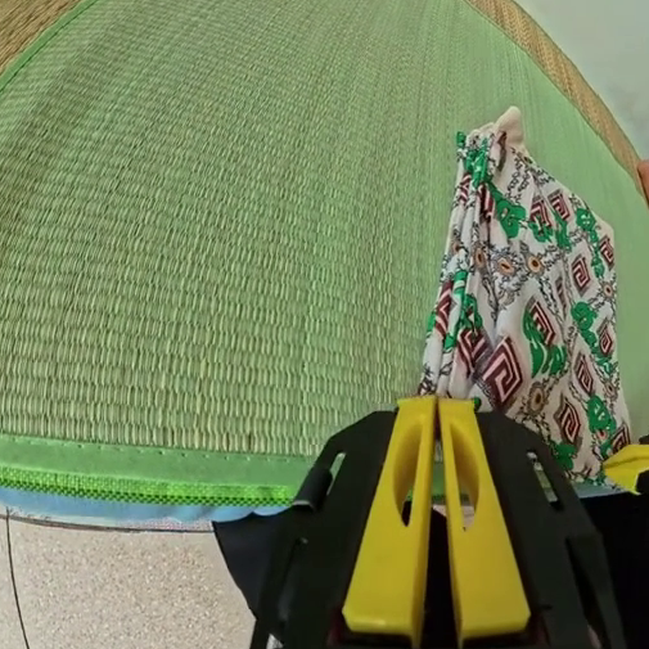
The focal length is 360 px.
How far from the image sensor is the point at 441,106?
1.452ft

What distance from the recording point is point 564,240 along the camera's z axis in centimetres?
48.2

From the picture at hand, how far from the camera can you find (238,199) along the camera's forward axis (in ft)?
0.924

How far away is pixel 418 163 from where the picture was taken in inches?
15.34

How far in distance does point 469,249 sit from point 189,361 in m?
0.274

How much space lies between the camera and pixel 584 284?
496mm

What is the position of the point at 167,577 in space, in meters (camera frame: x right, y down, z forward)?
(-0.456, 0.601, 0.769)

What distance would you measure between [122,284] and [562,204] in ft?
1.987

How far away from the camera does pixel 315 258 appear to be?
29.4cm

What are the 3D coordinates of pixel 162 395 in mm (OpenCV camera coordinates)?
(-102, 38, 218)

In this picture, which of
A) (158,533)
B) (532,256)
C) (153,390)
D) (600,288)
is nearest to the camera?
(153,390)

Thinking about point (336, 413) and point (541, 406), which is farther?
point (541, 406)

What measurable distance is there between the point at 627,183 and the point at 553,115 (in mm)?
470

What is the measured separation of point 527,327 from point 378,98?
1.013 feet

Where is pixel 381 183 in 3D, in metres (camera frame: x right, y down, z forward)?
(0.049, -0.141, 0.352)

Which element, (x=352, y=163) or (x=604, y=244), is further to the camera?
(x=604, y=244)

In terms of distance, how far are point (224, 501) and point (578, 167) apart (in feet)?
2.840

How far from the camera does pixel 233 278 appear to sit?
0.262 meters

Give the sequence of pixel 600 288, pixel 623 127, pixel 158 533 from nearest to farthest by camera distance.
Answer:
1. pixel 600 288
2. pixel 158 533
3. pixel 623 127

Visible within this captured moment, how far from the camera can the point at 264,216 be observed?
288mm

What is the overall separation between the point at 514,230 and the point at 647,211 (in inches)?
39.39

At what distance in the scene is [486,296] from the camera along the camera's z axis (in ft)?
1.106

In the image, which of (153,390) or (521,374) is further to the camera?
(521,374)
